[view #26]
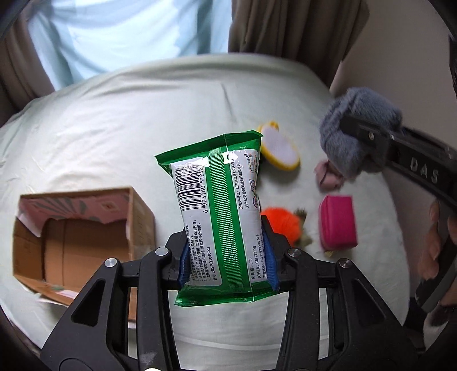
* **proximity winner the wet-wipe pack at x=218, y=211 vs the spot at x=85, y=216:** wet-wipe pack at x=218, y=211
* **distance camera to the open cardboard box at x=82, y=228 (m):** 0.24
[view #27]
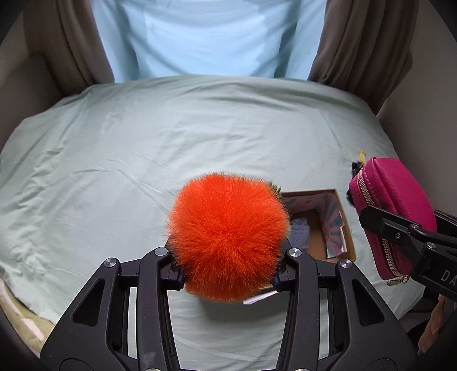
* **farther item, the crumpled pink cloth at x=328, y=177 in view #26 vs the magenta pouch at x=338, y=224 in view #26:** crumpled pink cloth
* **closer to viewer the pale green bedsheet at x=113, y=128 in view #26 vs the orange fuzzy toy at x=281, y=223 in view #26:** orange fuzzy toy
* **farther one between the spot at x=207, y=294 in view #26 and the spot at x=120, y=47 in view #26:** spot at x=120, y=47 in view #26
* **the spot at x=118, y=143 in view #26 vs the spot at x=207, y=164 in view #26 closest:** spot at x=207, y=164 in view #26
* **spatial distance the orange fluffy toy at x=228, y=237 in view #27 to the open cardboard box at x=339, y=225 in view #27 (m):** 0.34
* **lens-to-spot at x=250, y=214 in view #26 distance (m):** 0.09
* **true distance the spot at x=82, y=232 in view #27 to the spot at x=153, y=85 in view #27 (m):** 0.66
